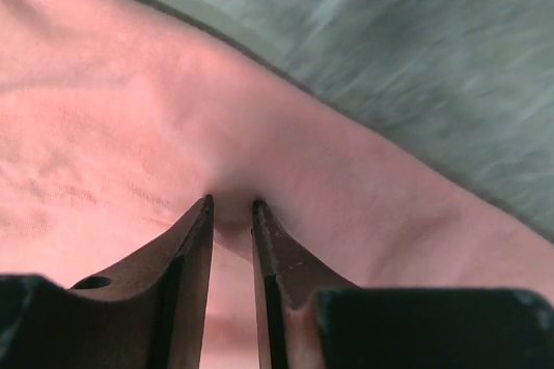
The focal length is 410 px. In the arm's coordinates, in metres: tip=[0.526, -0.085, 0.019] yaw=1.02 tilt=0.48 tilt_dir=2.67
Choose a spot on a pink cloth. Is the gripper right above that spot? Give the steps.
Pink cloth: at (80, 115)
Spot straight below the gripper: (233, 202)
Offset right in the picture ≈ -0.055 m
Offset up in the picture ≈ 0.032 m
Picture right, in the arm's axes = (cos(yaw), sin(yaw)) = (cos(1.02), sin(1.02)) = (0.523, 0.852)
Picture up, in the arm's axes = (-sin(yaw), cos(yaw)) = (-0.852, 0.523)
Move = offset right · picture right + offset up · picture up = -0.055 · (0.523, 0.852) + 0.032 · (-0.852, 0.523) = (-0.056, -0.030) m
New position = tip + move = (0.526, -0.085) + (-0.056, -0.030) = (0.470, -0.115) m
Length of the move = √((-0.056)² + (-0.030)²) = 0.064 m
Lined up (within 0.02 m)? 0.064 ≥ 0.02, so no
